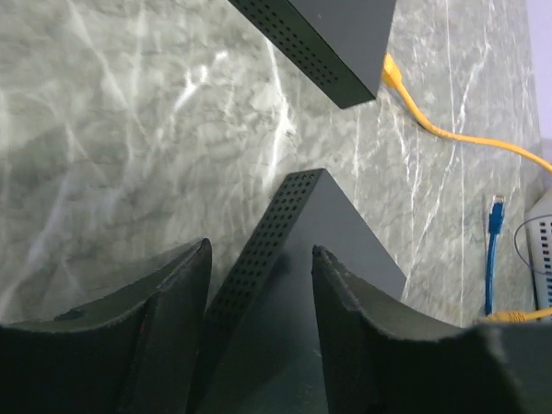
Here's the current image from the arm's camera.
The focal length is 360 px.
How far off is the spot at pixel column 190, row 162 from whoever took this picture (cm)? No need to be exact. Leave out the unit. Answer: 15
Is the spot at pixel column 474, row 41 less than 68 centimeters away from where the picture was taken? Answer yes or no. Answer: yes
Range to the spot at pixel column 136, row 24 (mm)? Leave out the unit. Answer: 138
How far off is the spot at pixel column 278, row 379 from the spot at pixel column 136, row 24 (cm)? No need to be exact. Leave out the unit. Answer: 15
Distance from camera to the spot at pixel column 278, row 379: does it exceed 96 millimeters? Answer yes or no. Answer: yes
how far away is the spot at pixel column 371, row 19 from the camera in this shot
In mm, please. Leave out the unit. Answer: 208
